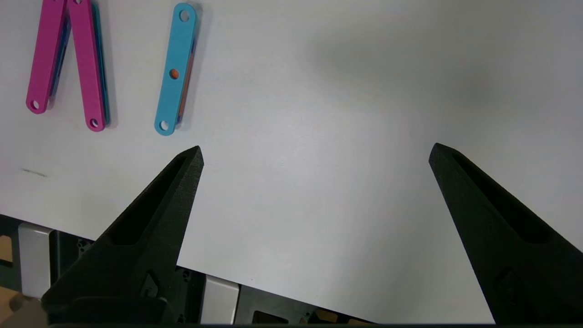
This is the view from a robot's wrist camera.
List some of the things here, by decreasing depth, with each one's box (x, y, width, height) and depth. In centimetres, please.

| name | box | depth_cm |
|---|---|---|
| blue plastic strip | [50, 18, 21, 79] | 28.1 |
| blue plastic strip | [154, 3, 44, 133] | 27.3 |
| blue plastic strip | [92, 1, 18, 125] | 27.3 |
| magenta plastic strip | [68, 0, 38, 132] | 27.3 |
| magenta plastic strip | [26, 0, 40, 114] | 26.8 |

